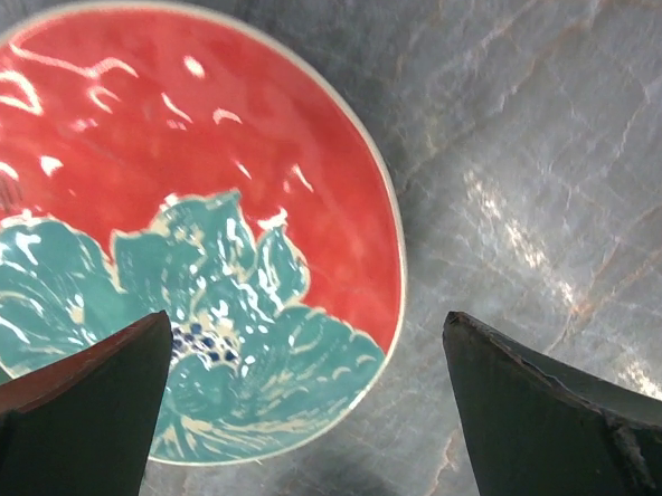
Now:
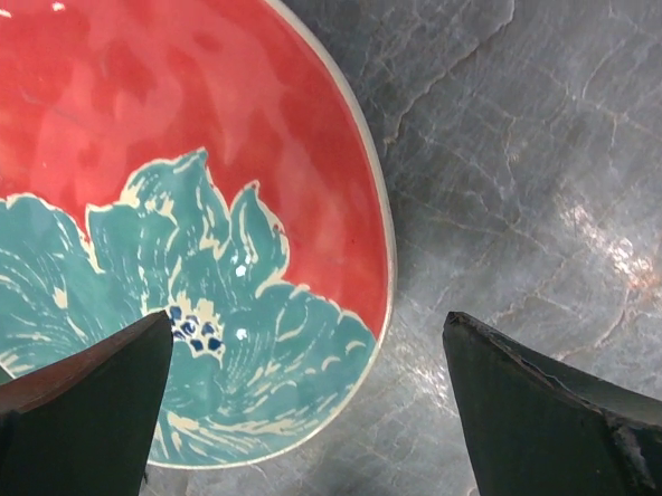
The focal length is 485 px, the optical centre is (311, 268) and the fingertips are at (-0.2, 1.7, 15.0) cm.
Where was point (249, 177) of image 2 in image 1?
[278, 216]
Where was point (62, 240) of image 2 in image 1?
[83, 261]
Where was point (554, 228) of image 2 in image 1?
[520, 267]
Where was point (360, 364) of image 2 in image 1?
[369, 374]
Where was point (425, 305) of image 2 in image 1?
[416, 323]
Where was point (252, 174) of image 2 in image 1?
[281, 214]
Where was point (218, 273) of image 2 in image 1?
[241, 295]
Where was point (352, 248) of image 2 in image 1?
[368, 279]
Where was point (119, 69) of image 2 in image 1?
[162, 118]
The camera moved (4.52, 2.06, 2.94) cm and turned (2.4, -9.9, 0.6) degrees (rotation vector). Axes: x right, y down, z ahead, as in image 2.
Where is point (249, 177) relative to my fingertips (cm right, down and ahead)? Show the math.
Same point in image 1: (278, 216)
Lens distortion: small
With the camera's turn undone = (278, 216) rotated by (-2.4, 9.9, -0.6) degrees = (362, 236)
Shift in x = 362 − 249 = 113 px
Pixels from centre = 362 − 311 = 51 px
Depth = (focal length × move right − pixels from centre × move ahead) ÷ shift = (485 × 4.52 − 51 × 2.94) ÷ 113 = (2192.2 − 149.94) ÷ 113 = 2042.26 ÷ 113 = 18.1 cm
Right of the camera = (x − centre x) × depth ÷ focal length = (249 − 311) × 18.1 ÷ 485 = -2.3 cm
Down from the camera = (y − centre y) × depth ÷ focal length = (177 − 268) × 18.1 ÷ 485 = -3.4 cm
From the fingertips = (right, down, depth) − fingertips = (-2.3, -3.4, 18.1) − (-0.2, 1.7, 15.0) = (-2.1, -5.1, 3.1) cm
Between the fingers? no
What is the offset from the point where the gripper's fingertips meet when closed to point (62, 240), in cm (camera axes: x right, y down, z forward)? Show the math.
Same point in image 1: (83, 261)
Lens distortion: small
With the camera's turn undone = (83, 261) rotated by (-2.4, 9.9, -0.6) degrees = (179, 283)
Shift in x = 179 − 62 = 117 px
Pixels from centre = 179 − 311 = -132 px
Depth = (focal length × move right − pixels from centre × move ahead) ÷ shift = (485 × 4.52 − (-132) × 2.94) ÷ 117 = (2192.2 − (-388.08)) ÷ 117 = 2580.28 ÷ 117 = 22.1 cm
Right of the camera ≈ -11.5 cm
Down from the camera ≈ -1.3 cm
From the fingertips = (right, down, depth) − fingertips = (-11.5, -1.3, 22.1) − (-0.2, 1.7, 15.0) = (-11.3, -3.0, 7.1) cm
Between the fingers? no
